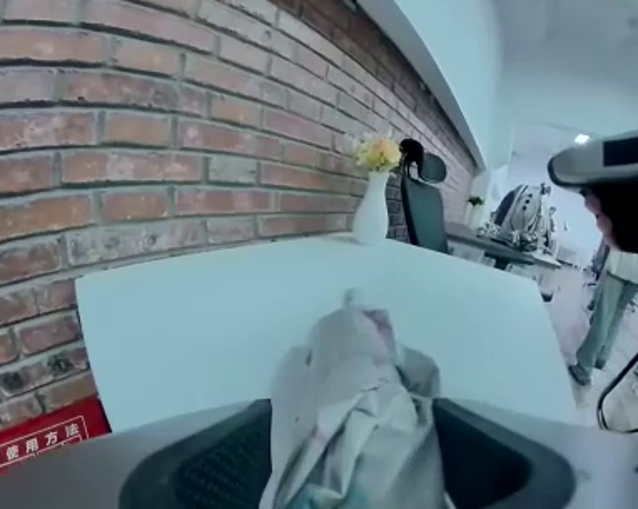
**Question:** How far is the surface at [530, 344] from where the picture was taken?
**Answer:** 0.25 m

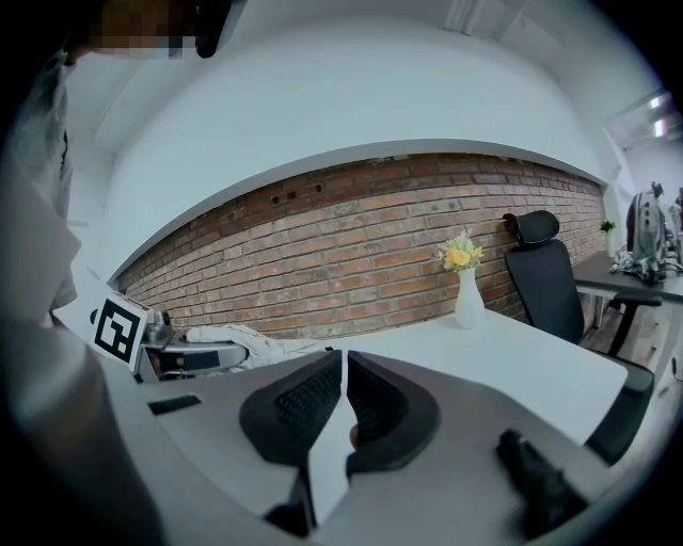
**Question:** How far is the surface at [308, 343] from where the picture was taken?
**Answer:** 0.22 m

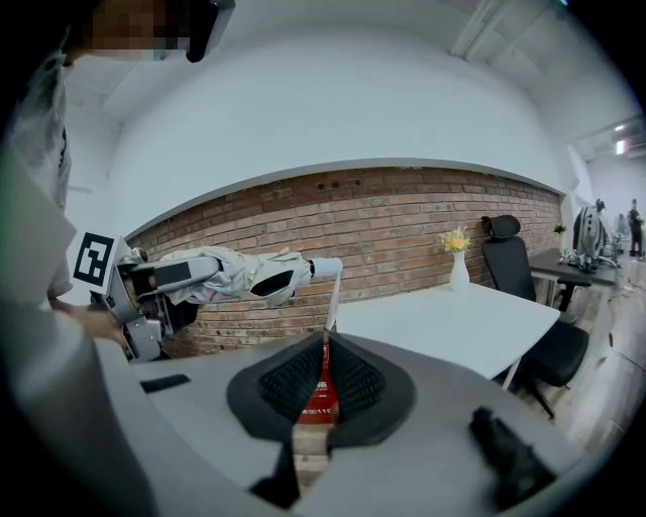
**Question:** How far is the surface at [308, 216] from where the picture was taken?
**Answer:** 0.77 m

